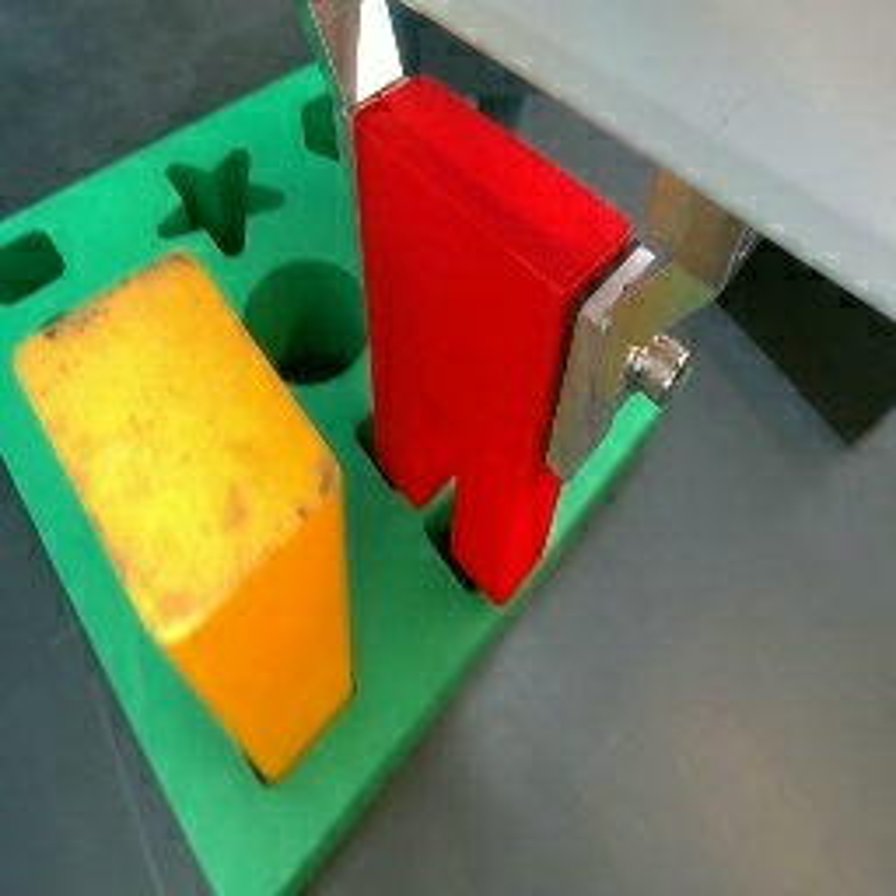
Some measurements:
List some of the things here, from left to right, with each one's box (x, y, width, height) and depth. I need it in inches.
- green shape sorter board: [0, 66, 658, 826]; 10.1 in
- yellow block: [18, 256, 336, 524]; 3.1 in

